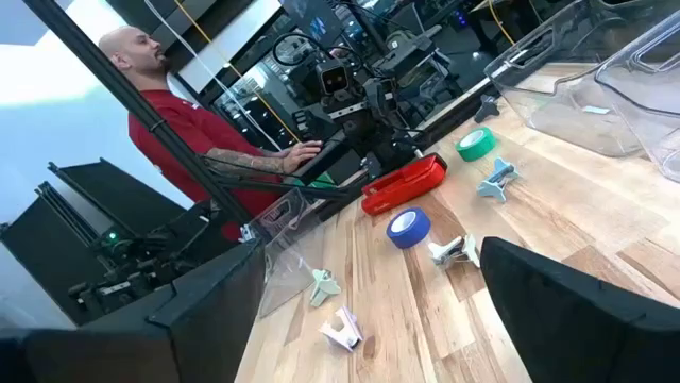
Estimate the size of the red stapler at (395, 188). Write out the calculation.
Actual size ≈ 17.0 cm
Edge pixels: (361, 206), (445, 164)
Size in pixels = sqrt((445 - 361)^2 + (206 - 164)^2) = 94 px
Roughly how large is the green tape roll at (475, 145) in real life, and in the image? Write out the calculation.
Actual size ≈ 5.9 cm
Edge pixels: (460, 155), (492, 134)
Size in pixels = sqrt((492 - 460)^2 + (155 - 134)^2) = 38 px
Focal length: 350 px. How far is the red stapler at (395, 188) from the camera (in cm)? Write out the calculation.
Distance = focal length * actual size / size in pixels = 350 * 17.0 / 94 = 63.3 cm
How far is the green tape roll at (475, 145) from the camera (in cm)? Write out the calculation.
Distance = focal length * actual size / size in pixels = 350 * 5.9 / 38 = 54.3 cm
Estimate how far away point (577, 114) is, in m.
0.372
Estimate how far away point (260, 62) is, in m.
3.482
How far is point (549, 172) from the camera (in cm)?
41.1
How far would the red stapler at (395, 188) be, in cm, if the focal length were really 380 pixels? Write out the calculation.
Distance = focal length * actual size / size in pixels = 380 * 17.0 / 94 = 68.7 cm
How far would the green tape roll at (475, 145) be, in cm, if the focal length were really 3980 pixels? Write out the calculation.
Distance = focal length * actual size / size in pixels = 3980 * 5.9 / 38 = 617.9 cm
